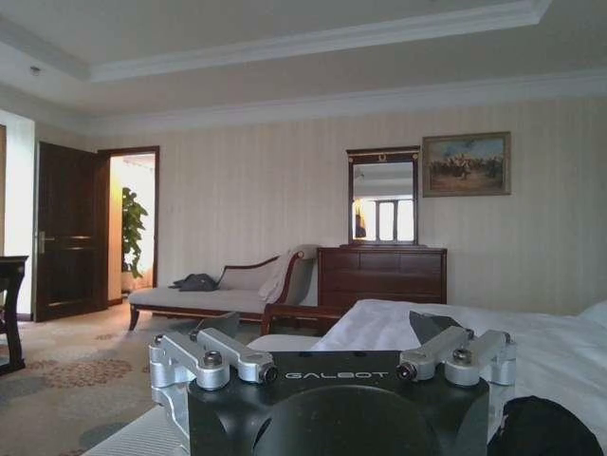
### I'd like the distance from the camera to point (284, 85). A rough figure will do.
about 3.7 meters

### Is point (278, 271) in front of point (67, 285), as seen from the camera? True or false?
true

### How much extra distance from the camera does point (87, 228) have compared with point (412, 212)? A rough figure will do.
about 0.8 meters

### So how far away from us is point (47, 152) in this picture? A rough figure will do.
about 4.1 meters

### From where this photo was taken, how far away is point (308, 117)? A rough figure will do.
about 4.1 meters

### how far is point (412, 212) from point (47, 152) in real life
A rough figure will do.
about 4.0 meters

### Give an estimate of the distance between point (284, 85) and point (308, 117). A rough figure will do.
about 0.5 meters

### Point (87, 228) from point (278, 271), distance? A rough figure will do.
about 2.7 meters

